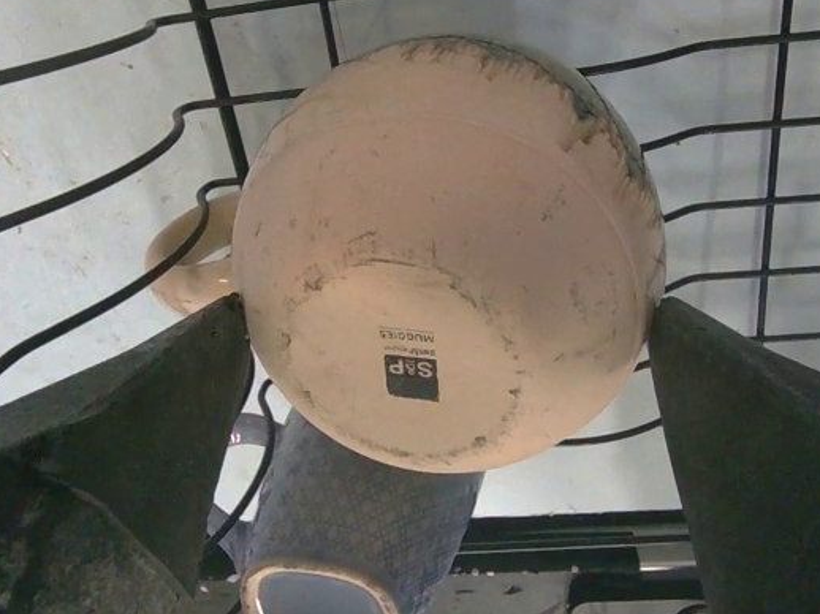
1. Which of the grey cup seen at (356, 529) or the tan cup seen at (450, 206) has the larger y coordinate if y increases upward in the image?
The tan cup
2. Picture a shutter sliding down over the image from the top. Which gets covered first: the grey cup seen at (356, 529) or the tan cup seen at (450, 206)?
The tan cup
